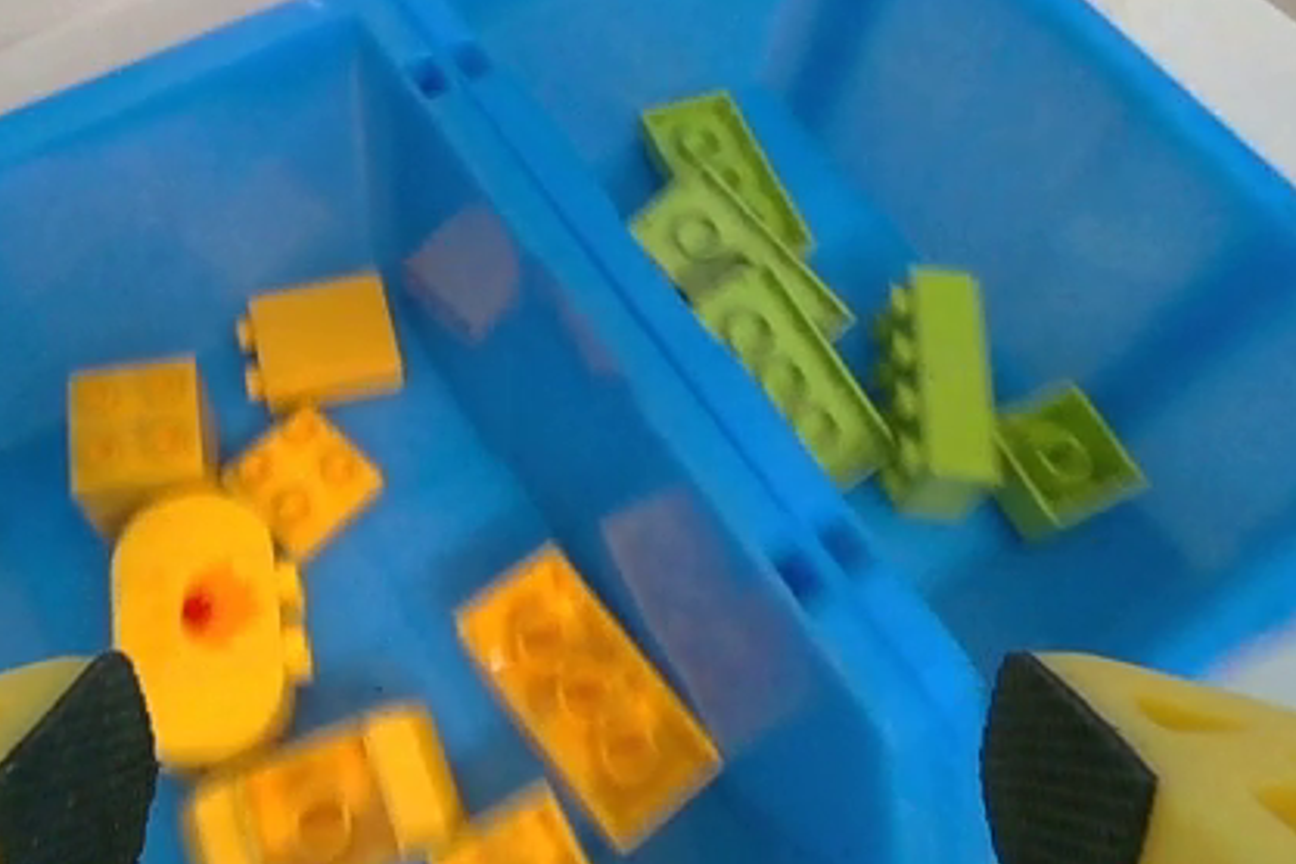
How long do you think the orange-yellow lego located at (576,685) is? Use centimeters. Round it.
7 centimeters

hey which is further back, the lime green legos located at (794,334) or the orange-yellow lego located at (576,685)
The lime green legos

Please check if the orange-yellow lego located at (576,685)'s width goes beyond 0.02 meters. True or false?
True

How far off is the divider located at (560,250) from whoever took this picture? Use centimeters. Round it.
26 centimeters

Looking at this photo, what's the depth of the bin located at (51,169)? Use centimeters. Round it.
27 centimeters

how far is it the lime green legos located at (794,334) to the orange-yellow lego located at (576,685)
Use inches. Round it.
5 inches

